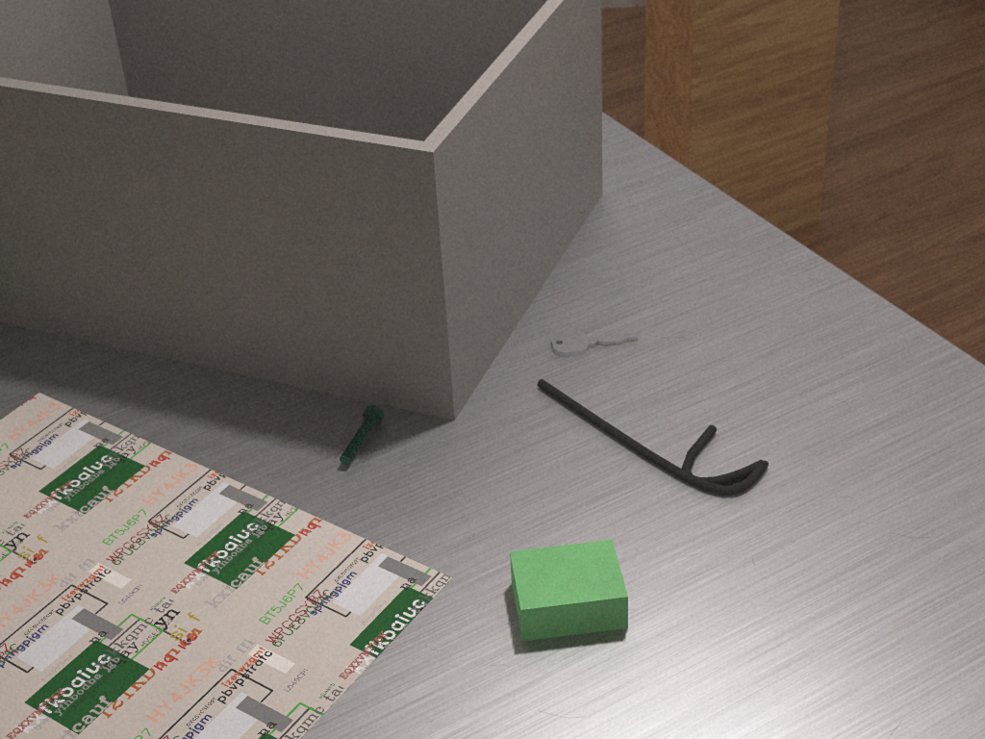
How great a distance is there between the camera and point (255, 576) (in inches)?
30.10

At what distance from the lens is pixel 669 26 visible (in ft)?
7.643

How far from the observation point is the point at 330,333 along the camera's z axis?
855mm

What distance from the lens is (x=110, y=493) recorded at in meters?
0.821

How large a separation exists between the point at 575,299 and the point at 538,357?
64mm

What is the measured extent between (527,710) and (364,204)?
273mm

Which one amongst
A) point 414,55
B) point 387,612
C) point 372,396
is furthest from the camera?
point 414,55

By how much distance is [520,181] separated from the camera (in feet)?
2.906

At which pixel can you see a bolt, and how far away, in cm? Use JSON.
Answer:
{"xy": [369, 420], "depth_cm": 84.8}

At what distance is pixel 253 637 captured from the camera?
2.400 ft

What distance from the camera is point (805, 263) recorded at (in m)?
0.968

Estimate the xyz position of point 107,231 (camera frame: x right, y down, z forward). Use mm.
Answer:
(-221, -79, 875)

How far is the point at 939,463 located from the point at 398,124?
0.455m

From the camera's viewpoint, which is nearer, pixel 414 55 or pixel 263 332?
pixel 263 332

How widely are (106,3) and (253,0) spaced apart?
12.2 cm

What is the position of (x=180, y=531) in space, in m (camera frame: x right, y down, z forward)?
(-0.162, 0.084, 0.794)

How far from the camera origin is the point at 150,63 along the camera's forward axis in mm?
1120

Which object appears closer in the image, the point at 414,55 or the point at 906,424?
the point at 906,424
